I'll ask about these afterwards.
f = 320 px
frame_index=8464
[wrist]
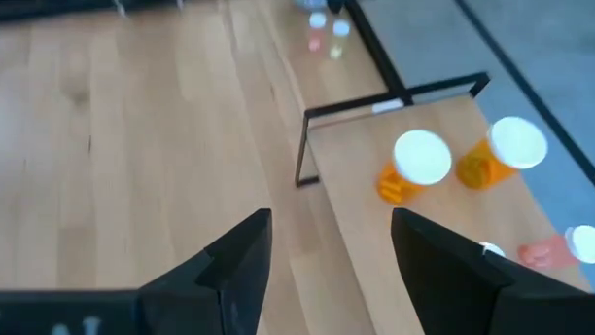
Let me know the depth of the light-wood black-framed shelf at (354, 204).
294mm
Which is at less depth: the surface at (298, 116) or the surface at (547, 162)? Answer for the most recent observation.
the surface at (298, 116)
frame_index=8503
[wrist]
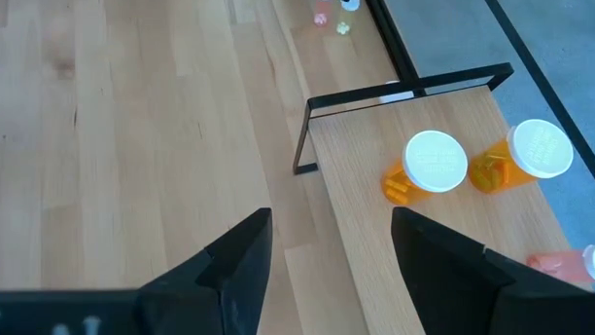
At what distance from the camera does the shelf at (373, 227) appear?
268mm
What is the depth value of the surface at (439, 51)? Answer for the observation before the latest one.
1684mm
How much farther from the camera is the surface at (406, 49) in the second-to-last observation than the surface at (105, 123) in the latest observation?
1244mm
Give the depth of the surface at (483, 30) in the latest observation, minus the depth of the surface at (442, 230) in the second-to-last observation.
1535mm
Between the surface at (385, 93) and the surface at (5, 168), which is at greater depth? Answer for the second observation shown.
the surface at (5, 168)
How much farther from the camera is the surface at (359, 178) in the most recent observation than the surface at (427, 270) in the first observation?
203mm
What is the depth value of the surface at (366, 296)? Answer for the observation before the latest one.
260mm
